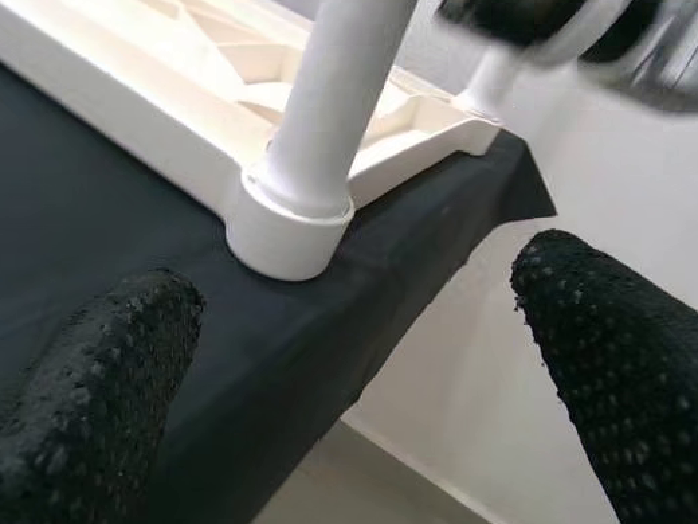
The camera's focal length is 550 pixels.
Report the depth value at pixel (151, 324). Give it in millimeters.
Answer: About 80 mm.
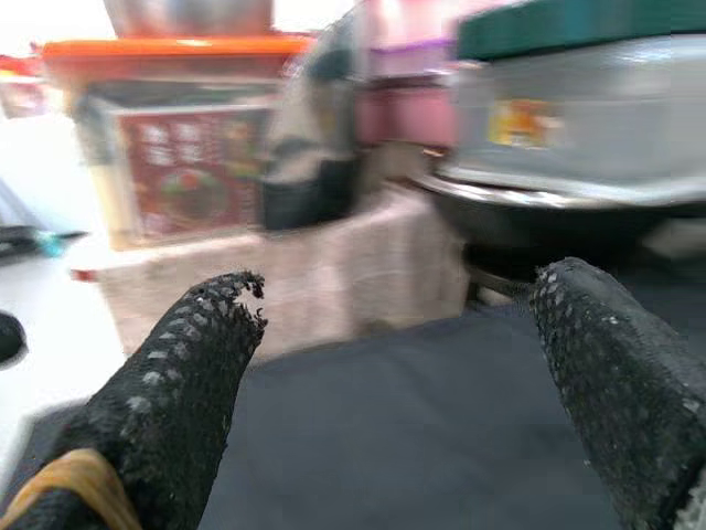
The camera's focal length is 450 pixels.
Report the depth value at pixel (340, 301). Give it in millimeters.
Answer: About 759 mm.
